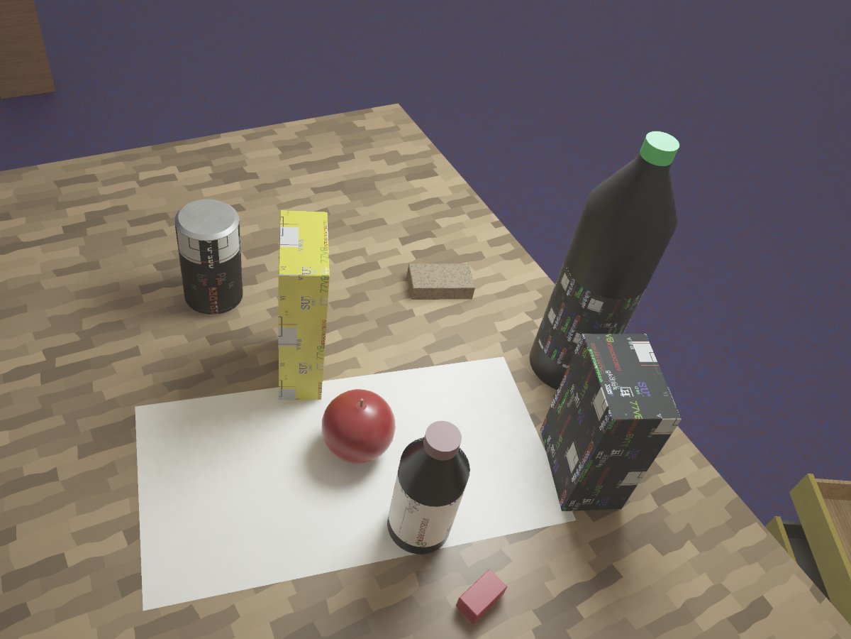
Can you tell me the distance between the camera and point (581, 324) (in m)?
0.782

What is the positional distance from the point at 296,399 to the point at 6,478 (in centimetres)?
27.9

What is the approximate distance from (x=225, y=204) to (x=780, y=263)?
7.244 feet

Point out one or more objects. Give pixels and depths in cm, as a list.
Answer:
- bottle (609,257): 71.4 cm
- can (210,255): 79.2 cm

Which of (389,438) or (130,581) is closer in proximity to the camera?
(130,581)

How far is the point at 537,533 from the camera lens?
73.3 cm

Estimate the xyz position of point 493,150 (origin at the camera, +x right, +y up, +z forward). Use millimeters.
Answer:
(246, 615, 2730)

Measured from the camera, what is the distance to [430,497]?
62.5 cm

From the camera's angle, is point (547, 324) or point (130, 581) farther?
point (547, 324)

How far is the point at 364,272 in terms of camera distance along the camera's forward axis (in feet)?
3.104

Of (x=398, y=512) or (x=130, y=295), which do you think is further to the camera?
(x=130, y=295)

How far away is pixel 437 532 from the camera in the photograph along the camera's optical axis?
2.215 ft

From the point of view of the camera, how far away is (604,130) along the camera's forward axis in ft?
9.620

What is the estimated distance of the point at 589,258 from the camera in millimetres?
730

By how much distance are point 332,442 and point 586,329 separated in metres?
0.286

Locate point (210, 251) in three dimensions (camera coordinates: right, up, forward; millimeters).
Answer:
(-225, 71, 788)

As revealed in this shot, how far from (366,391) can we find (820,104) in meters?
3.331

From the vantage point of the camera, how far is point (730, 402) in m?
2.061
